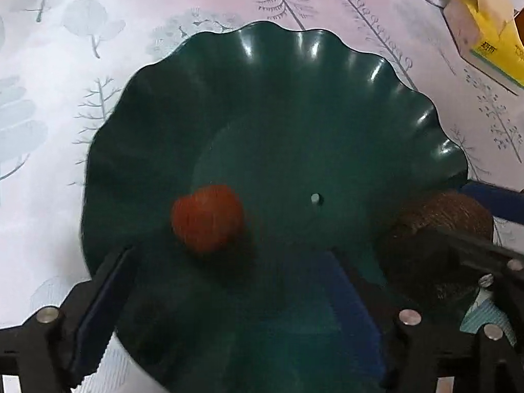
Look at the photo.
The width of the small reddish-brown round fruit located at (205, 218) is 3.3 centimeters.
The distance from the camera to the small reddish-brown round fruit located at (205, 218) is 13.5 centimeters.
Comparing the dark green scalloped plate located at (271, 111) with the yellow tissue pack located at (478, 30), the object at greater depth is the yellow tissue pack.
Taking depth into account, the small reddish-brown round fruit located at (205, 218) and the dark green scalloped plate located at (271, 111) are 8.7 centimeters apart.
